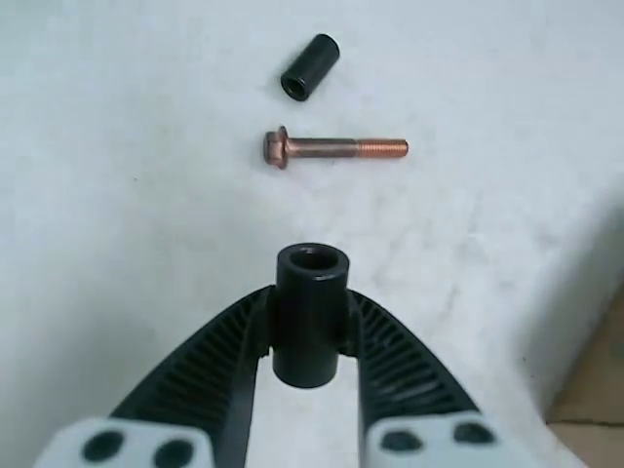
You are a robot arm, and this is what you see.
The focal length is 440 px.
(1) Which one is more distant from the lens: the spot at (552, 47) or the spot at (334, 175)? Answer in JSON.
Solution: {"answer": "spot at (552, 47)"}
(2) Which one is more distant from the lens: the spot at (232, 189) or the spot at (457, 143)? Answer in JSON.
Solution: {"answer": "spot at (457, 143)"}
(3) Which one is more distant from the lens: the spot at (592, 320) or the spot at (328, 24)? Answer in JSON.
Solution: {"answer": "spot at (328, 24)"}
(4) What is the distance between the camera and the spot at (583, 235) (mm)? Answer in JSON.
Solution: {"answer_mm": 238}
